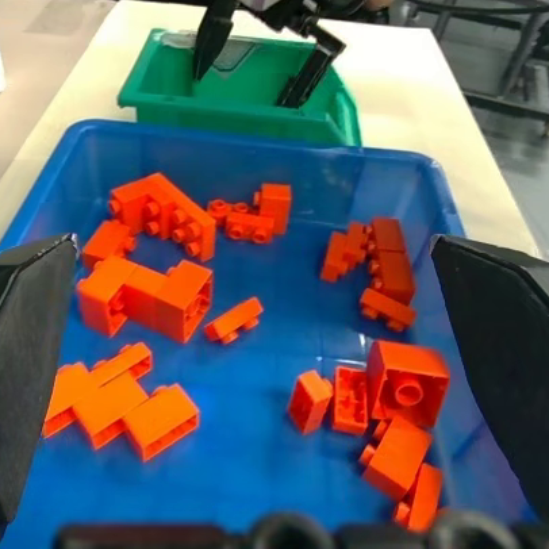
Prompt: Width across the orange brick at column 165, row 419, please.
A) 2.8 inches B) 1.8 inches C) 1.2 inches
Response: C

